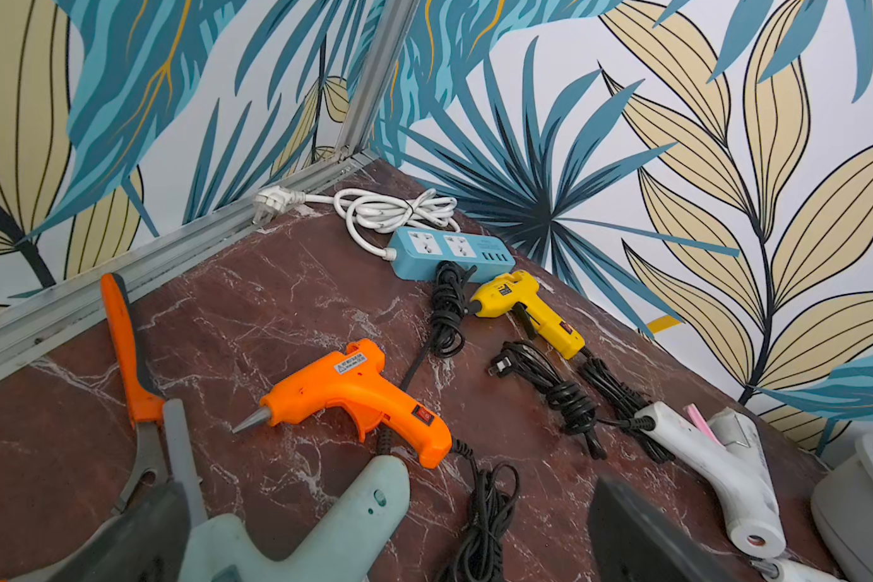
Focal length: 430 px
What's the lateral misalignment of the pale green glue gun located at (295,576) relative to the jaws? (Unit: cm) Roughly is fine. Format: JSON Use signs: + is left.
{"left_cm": 5}
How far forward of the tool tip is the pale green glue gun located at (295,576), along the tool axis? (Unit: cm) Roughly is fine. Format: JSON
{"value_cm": 6}
